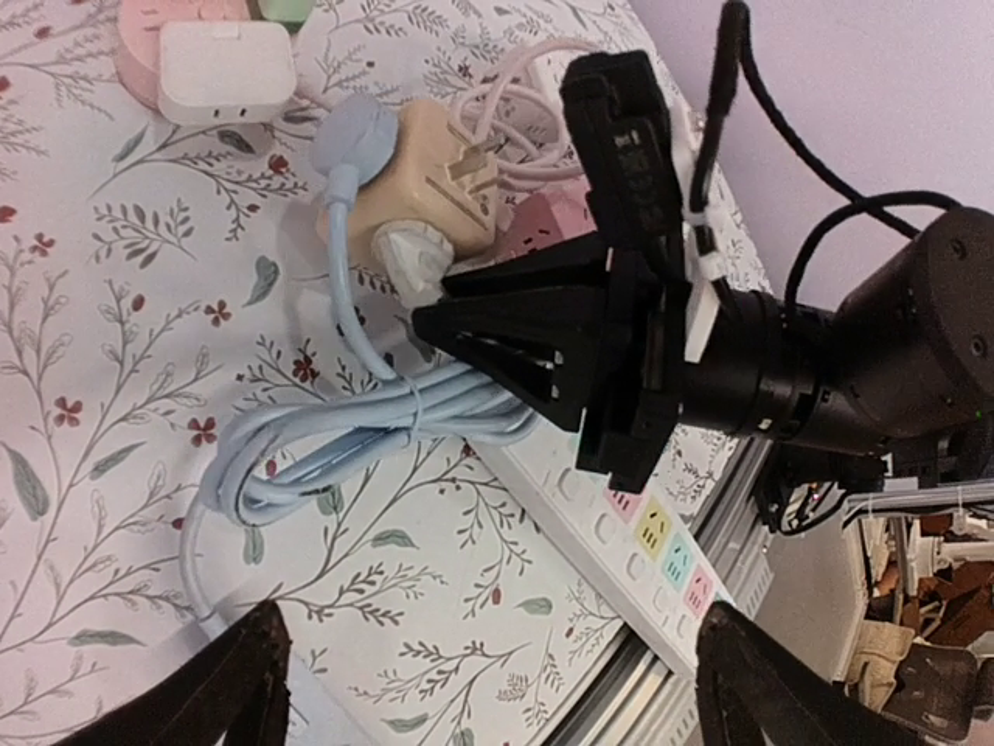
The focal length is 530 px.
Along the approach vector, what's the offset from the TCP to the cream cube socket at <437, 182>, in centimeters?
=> ~14.0 cm
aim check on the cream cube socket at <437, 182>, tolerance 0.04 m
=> No
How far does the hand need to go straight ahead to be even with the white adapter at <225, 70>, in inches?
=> ~6.5 in
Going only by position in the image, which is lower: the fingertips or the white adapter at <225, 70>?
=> The fingertips
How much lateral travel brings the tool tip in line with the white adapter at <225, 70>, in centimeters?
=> Left 12.0 cm
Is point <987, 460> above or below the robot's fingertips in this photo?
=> Above
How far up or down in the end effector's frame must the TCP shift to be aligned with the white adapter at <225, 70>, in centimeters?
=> Up 12.6 cm
